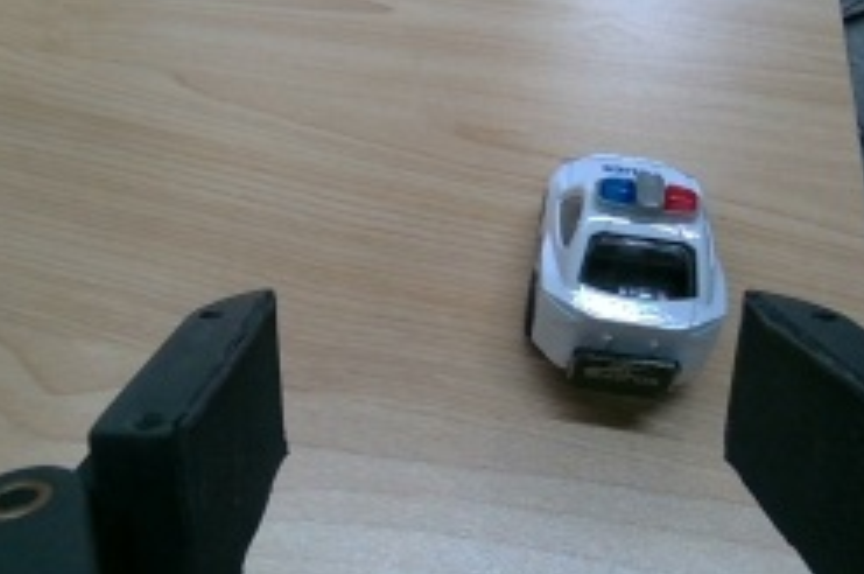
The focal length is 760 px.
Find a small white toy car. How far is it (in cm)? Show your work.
Location: (627, 292)
Endpoints: (537, 261), (724, 287)
Span in the image = √((724 − 537)² + (287 − 261)²) = 189 px
True span ≈ 4.0 cm
Depth = focal length × true span ÷ span in the image = 760 × 4.0 ÷ 189 = 16.1 cm
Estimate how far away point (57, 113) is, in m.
0.23
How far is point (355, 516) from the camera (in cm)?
15.7
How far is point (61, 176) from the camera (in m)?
0.21
